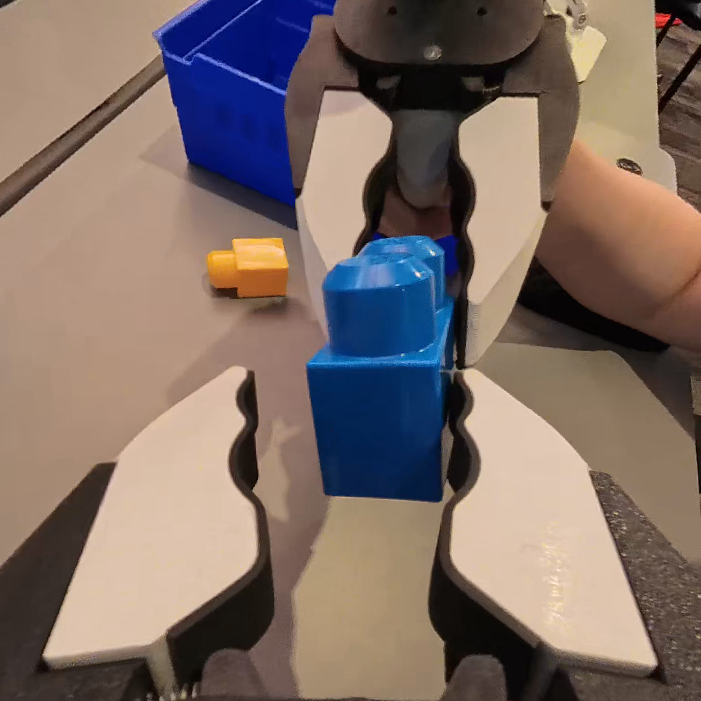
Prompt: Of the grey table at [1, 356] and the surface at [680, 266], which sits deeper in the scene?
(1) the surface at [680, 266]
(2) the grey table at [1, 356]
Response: (1)

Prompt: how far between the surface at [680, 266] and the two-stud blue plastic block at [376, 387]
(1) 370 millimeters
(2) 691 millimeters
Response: (1)

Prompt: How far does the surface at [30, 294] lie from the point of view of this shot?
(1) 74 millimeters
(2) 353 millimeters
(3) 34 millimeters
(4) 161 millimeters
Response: (2)

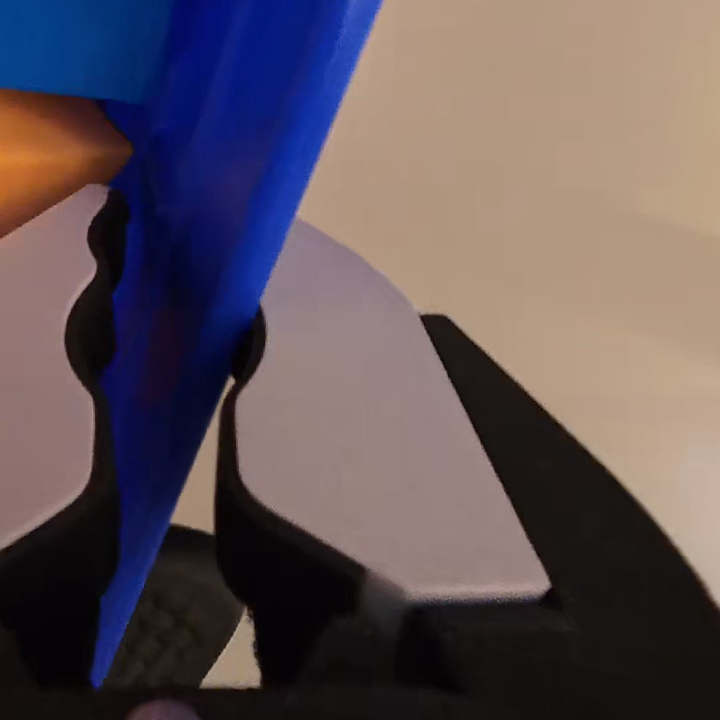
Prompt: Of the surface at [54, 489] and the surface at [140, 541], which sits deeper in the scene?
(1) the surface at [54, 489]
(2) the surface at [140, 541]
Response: (2)

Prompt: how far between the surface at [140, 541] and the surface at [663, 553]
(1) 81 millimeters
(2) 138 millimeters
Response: (1)

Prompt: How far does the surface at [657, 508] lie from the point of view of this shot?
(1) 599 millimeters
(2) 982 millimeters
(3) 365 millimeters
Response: (3)

